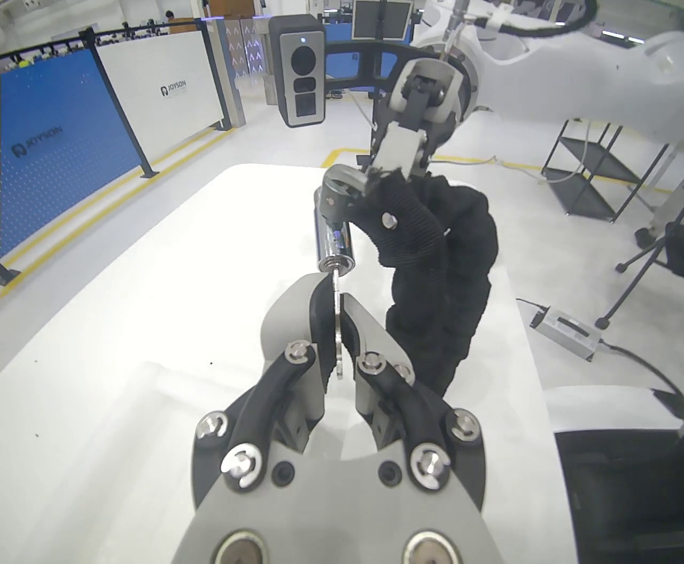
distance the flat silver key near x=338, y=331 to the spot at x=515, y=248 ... 185.2 cm
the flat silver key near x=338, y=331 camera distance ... 12.2 cm
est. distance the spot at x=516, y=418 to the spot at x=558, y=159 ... 321.5 cm
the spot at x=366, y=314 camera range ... 11.8 cm
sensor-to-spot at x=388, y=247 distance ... 12.9 cm
